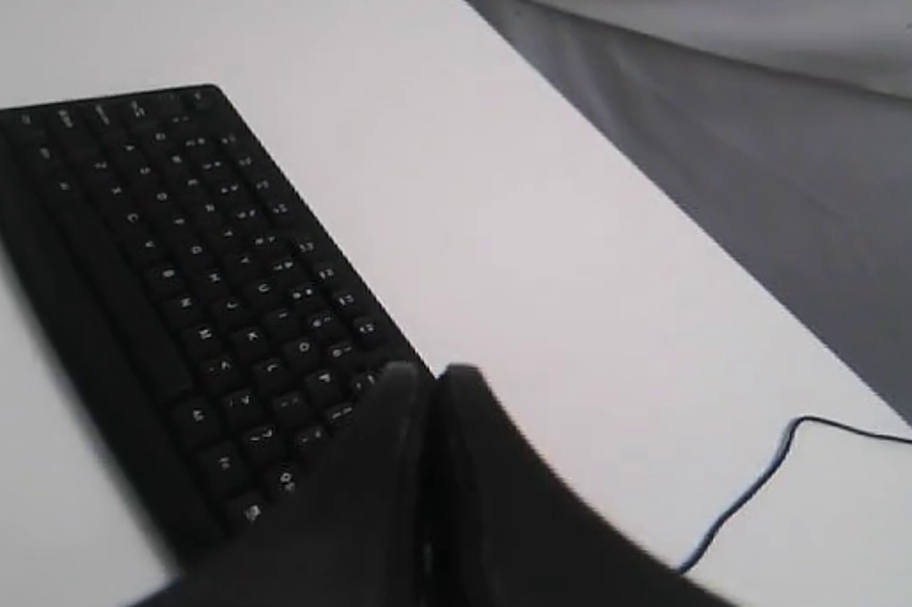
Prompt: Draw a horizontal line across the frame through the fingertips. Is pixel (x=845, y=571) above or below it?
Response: Below

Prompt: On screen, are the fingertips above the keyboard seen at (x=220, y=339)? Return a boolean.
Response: False

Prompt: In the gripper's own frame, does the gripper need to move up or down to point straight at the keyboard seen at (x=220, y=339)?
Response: Down

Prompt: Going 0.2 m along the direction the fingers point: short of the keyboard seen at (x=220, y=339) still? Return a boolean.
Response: True

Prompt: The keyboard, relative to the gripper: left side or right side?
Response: Left

